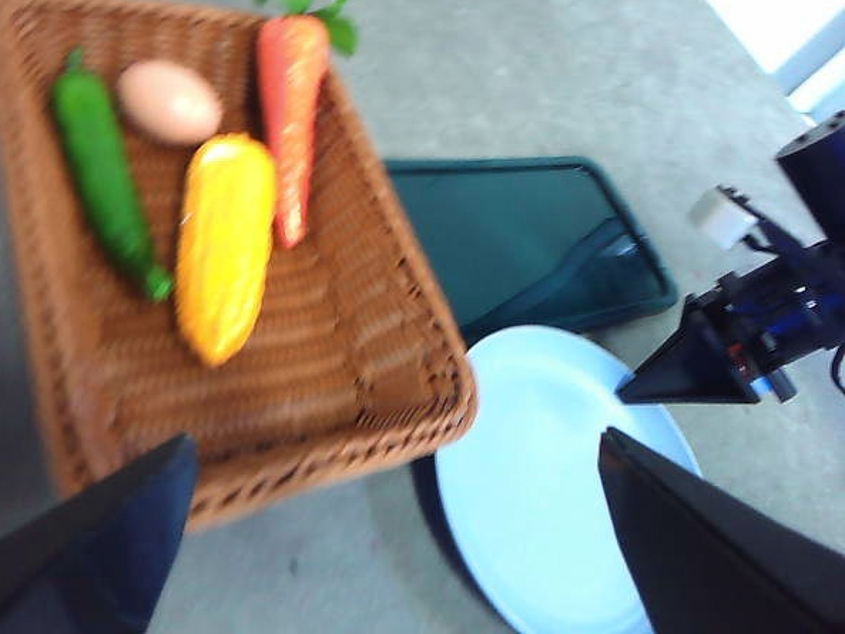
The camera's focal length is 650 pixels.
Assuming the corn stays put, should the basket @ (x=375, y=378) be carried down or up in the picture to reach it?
up

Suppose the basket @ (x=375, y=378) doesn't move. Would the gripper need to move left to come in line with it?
yes

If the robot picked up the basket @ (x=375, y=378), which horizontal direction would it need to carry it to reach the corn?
left

